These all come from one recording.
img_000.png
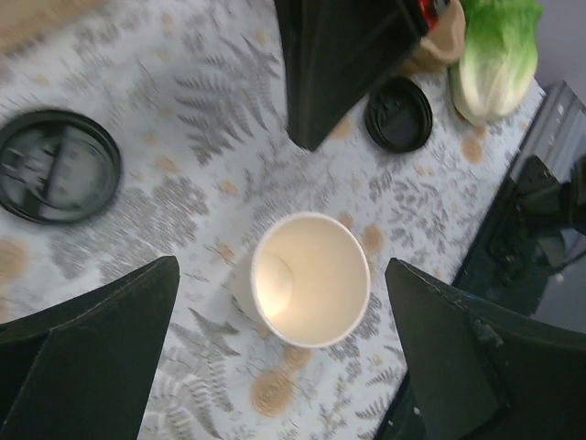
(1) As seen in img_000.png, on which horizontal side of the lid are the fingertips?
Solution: Right
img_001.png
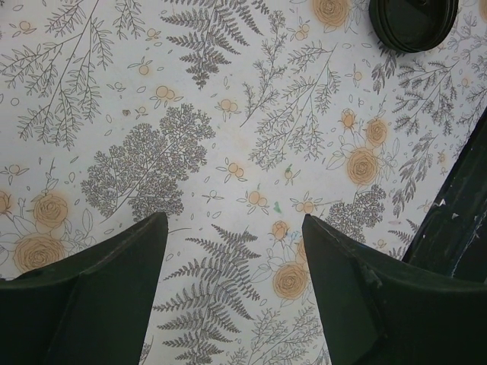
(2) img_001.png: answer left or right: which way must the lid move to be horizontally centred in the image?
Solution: Left
